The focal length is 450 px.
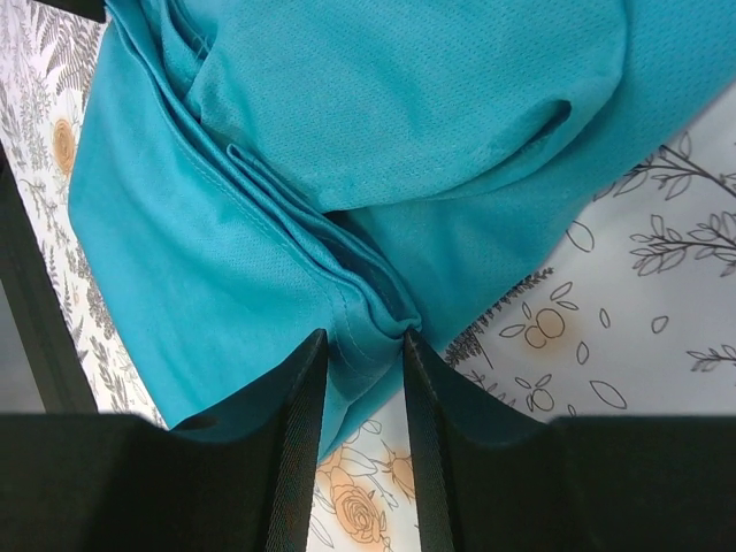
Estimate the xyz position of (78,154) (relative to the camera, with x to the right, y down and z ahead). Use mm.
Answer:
(-178, -78, 275)

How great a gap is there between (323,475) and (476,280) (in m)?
0.12

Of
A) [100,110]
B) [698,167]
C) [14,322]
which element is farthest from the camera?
[14,322]

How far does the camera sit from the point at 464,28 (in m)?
0.12

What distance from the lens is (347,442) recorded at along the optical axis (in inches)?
7.54

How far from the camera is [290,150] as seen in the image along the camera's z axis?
155mm

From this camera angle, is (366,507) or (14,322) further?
(14,322)

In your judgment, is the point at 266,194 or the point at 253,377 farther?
the point at 253,377

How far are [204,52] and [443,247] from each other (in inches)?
5.01

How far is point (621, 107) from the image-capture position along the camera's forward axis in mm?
106

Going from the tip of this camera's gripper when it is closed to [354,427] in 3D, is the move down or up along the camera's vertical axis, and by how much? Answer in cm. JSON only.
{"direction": "down", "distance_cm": 3.8}

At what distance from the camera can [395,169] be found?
0.14m

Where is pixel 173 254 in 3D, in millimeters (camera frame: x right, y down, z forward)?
(-96, -13, 221)

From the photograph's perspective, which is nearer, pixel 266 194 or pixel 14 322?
pixel 266 194

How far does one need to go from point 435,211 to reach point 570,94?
0.168 feet

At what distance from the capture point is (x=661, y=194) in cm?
11.1

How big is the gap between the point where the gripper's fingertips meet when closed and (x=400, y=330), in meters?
0.01

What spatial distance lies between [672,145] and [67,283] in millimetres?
413

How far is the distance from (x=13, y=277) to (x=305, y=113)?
18.39 inches

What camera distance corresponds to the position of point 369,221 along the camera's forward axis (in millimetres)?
156

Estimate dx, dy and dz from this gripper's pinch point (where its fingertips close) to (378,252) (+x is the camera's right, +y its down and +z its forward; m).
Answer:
(0.005, -0.029, 0.007)

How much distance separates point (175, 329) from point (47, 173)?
22.9 centimetres

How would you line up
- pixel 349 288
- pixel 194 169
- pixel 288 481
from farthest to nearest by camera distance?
pixel 194 169 > pixel 349 288 > pixel 288 481

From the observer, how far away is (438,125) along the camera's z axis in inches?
4.93

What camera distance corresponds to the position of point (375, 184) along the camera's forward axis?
5.52 inches

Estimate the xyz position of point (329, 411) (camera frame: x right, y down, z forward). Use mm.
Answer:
(-14, 47, 164)

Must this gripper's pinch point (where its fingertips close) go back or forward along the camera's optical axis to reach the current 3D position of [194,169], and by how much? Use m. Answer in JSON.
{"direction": "forward", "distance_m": 0.037}
